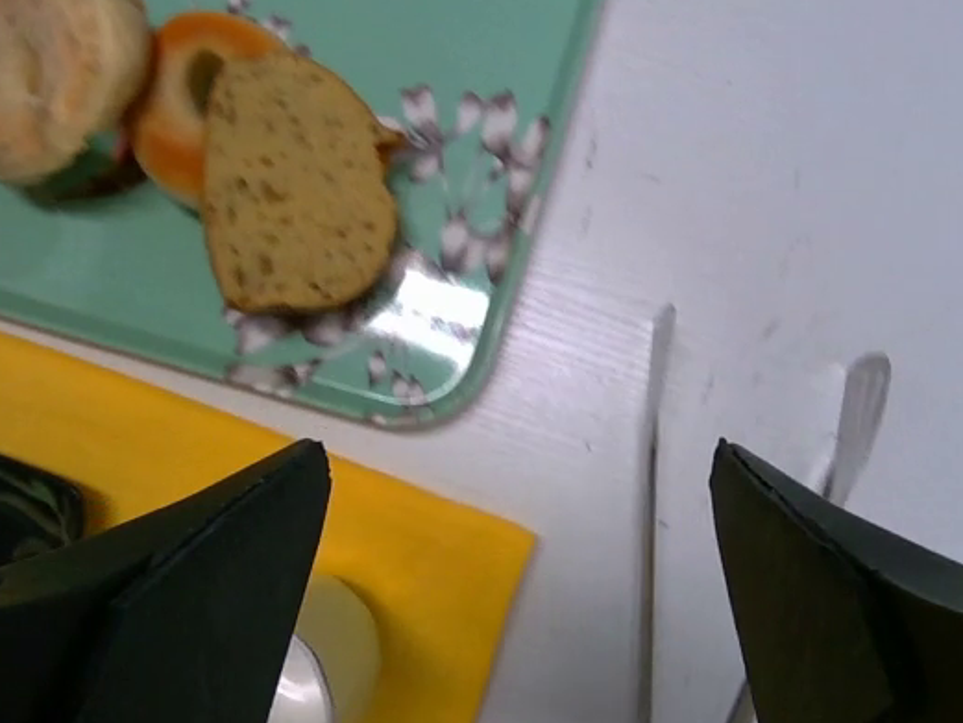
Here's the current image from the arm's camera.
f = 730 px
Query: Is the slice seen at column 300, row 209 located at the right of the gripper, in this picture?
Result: nope
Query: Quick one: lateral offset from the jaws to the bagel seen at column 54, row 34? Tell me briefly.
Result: Estimate: 20.8 centimeters left.
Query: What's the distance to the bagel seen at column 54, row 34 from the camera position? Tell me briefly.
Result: Depth: 30.7 centimeters.
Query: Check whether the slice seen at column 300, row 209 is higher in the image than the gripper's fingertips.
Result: Yep.
